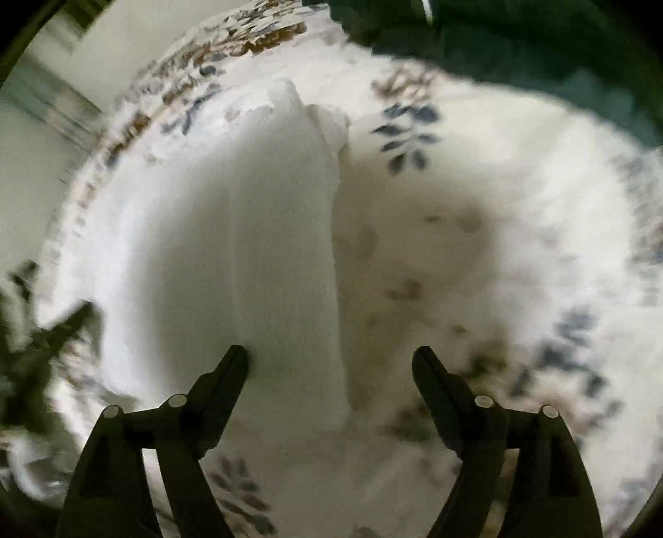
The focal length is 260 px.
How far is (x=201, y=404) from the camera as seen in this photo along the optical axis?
70 millimetres

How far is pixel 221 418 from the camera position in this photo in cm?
7.9

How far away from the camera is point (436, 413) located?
7.5 cm

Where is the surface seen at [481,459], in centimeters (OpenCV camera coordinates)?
(4.0, 4.8, 4.6)

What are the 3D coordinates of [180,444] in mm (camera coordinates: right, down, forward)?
(-41, 46, 50)

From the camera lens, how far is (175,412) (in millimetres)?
62

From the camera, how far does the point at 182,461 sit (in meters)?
0.04

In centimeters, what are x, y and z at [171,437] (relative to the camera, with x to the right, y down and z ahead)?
(-4.5, 4.6, 5.2)

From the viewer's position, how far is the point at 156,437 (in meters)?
0.05

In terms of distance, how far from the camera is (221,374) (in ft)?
0.31

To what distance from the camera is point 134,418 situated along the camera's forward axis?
0.179 ft

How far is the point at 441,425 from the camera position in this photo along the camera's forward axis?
70 mm
